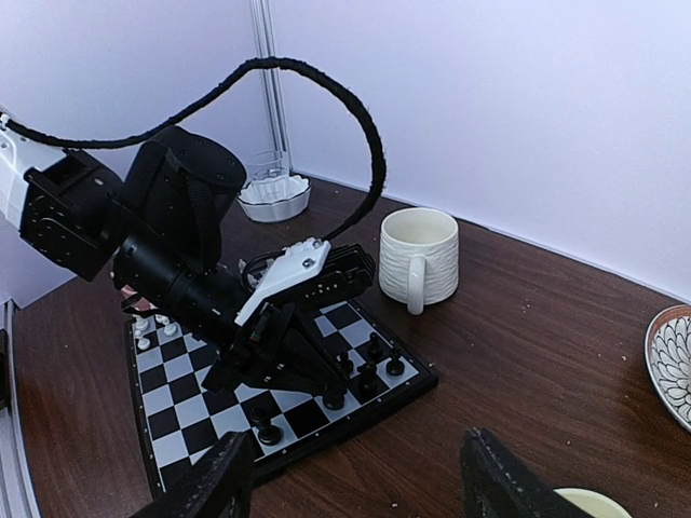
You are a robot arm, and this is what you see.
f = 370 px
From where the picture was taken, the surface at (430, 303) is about 42.7 cm away.
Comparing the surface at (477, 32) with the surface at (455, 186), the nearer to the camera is the surface at (477, 32).
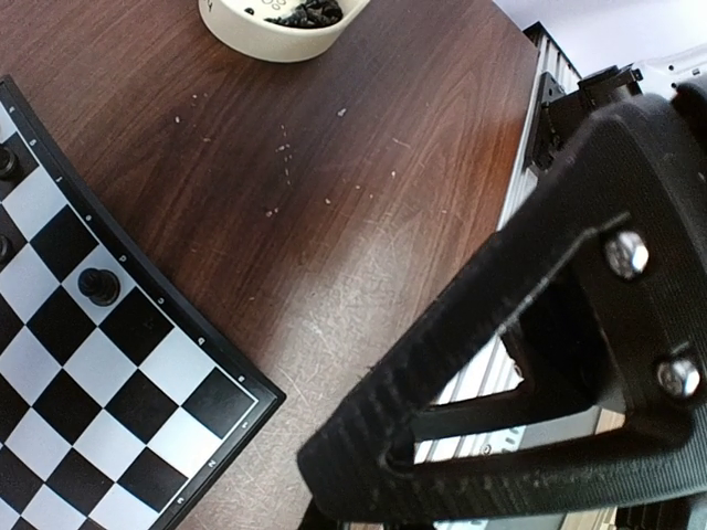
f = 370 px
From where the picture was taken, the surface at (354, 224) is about 26.6 cm away.
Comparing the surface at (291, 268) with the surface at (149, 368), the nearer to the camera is the surface at (149, 368).
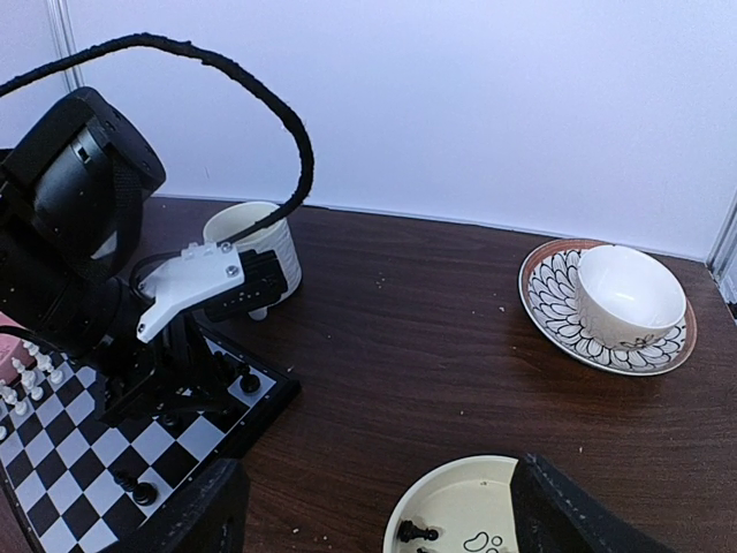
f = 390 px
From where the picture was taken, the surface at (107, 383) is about 19.5 cm away.
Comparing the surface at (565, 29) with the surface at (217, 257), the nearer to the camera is the surface at (217, 257).
